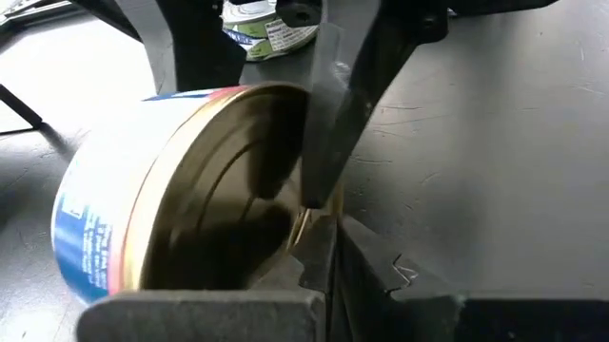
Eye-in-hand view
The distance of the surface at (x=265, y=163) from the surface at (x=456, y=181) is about 91 millimeters.
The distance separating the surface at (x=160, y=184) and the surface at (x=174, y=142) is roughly 11 millimeters.
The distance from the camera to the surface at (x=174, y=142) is 72 millimeters.
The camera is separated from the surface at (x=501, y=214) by 125 millimeters.
